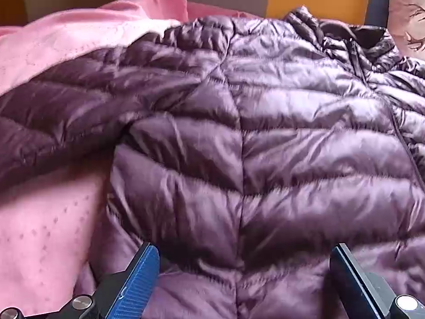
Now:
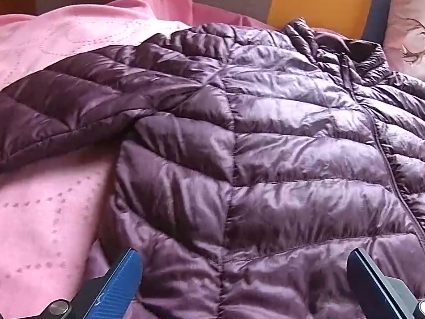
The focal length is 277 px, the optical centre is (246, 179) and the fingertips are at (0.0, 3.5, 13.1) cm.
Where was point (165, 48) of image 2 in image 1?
[159, 44]
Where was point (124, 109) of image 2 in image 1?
[116, 114]
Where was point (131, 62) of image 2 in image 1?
[121, 63]
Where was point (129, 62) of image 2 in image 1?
[119, 63]
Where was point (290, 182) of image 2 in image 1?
[308, 184]
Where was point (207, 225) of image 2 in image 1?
[216, 244]
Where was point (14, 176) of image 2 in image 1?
[1, 199]
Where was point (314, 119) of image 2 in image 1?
[329, 110]
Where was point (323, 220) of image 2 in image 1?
[350, 226]
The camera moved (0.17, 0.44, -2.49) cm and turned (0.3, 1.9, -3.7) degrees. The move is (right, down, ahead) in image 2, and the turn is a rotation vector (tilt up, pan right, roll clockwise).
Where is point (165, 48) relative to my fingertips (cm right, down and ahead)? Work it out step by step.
Match in image 1: (159, 44)
Lens distortion: too large to triangulate
Depth by eye: about 27.5 cm
Right of the camera: about -9.0 cm
Down from the camera: about -14.6 cm
From the fingertips = (right, down, depth) - fingertips = (-9.0, -14.6, 27.5) - (0.0, 3.5, 13.1) = (-9.0, -18.1, 14.4) cm
Would closing now pinch that exact spot? no
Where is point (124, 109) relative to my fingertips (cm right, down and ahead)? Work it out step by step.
Match in image 1: (116, 114)
Lens distortion: large, but it mostly cancels out here
Without the rotation = (116, 114) rotated by (-0.3, -1.9, 3.7) degrees = (109, 106)
Shift in x = 109 - 124 = -15 px
Pixels from centre = 109 - 246 = -137 px
Depth = (focal length * move right - pixels from centre * move ahead) / shift = (277 * 0.17 - (-137) * (-2.49)) / (-15) = (47.09 - 341.13) / (-15) = -294.04 / (-15) = 19.6 cm
Right of the camera: about -9.5 cm
Down from the camera: about -5.4 cm
From the fingertips = (right, down, depth) - fingertips = (-9.5, -5.4, 19.6) - (0.0, 3.5, 13.1) = (-9.5, -8.9, 6.5) cm
Would closing now pinch that exact spot? no
